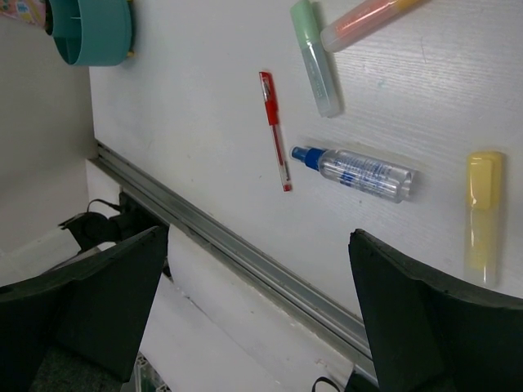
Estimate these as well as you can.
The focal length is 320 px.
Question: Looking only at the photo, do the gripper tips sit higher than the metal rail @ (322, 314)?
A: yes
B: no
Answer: A

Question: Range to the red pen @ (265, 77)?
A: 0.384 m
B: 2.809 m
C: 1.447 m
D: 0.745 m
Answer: A

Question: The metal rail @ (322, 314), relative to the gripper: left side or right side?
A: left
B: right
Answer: B

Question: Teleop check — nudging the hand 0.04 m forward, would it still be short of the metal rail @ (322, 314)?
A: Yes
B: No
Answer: A

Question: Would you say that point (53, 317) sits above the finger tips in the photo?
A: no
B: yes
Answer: A

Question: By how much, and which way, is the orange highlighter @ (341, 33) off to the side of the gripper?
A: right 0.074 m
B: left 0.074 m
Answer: A

